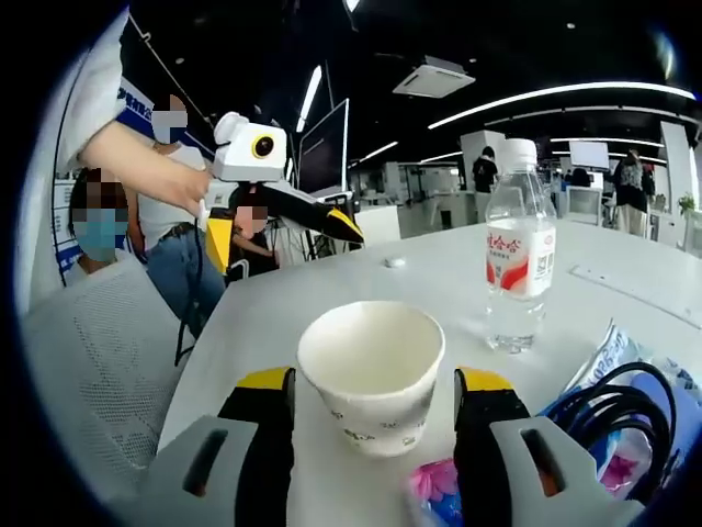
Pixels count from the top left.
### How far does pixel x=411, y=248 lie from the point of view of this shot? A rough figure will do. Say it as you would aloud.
Five hundred fifty-three millimetres

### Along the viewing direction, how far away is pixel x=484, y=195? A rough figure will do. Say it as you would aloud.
Two thousand nine hundred two millimetres

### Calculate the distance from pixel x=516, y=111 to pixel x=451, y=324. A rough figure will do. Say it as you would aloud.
Five thousand seven hundred thirty-four millimetres

